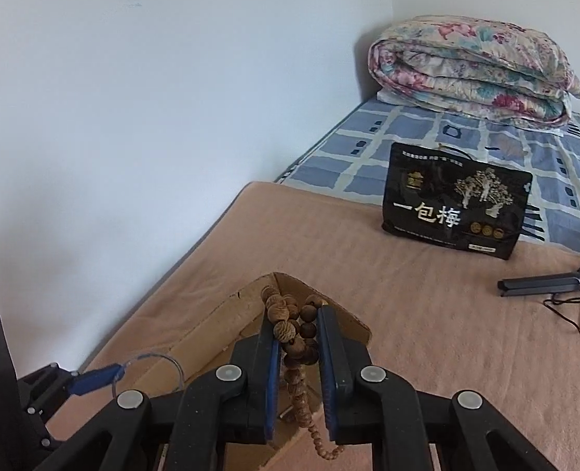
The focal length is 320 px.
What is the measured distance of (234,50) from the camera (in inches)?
20.79

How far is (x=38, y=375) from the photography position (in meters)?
0.198

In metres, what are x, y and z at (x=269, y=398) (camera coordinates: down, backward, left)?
(0.041, -0.073, 0.005)

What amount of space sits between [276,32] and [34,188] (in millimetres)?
574

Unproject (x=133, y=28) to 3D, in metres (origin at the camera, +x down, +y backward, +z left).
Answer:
(-0.296, -0.348, 0.227)

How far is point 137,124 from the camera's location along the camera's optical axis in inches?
16.52

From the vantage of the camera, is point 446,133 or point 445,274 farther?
point 446,133

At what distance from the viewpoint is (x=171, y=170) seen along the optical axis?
503 millimetres

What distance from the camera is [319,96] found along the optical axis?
83.2 cm

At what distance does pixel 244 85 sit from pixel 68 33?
0.368 m

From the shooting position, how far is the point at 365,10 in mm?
930

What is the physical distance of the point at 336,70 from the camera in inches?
34.27

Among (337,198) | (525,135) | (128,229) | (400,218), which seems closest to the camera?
(128,229)

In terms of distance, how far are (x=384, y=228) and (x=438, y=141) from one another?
16.96 inches

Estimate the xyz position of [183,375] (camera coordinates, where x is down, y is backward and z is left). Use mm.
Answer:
(180, -367, 137)

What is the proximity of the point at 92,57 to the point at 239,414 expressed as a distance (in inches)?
17.78

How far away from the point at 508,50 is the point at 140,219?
1051mm

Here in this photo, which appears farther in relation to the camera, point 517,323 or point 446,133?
point 446,133

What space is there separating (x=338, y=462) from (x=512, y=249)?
40.8 centimetres

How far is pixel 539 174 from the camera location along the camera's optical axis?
625 millimetres

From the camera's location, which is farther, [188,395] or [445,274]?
[445,274]

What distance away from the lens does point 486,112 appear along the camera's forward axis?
852mm

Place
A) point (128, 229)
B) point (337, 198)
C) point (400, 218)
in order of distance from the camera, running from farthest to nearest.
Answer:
point (337, 198) > point (400, 218) > point (128, 229)
